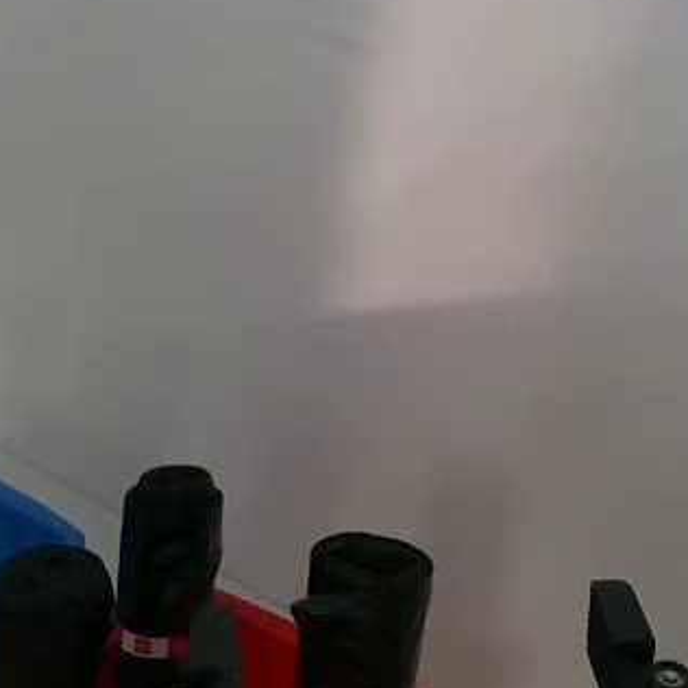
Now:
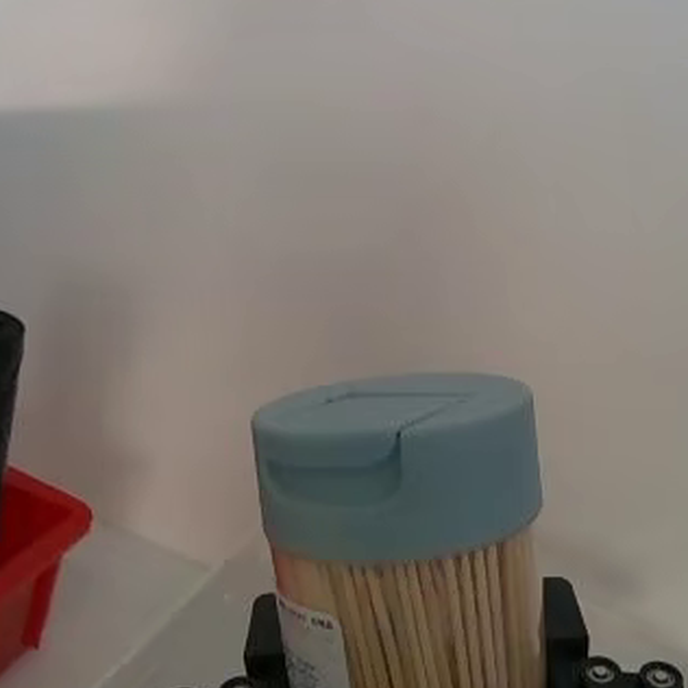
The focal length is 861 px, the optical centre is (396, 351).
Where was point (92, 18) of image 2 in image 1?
[471, 216]
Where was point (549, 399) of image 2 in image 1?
out of view
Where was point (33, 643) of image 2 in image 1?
out of view
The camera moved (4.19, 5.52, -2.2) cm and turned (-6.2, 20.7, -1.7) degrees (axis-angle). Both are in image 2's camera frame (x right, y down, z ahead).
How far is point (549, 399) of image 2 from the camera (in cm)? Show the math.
In image 1: out of view, so can't triangulate
Depth ≈ 43.9 cm
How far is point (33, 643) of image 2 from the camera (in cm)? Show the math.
In image 1: out of view, so can't triangulate
Depth ≈ 40.2 cm
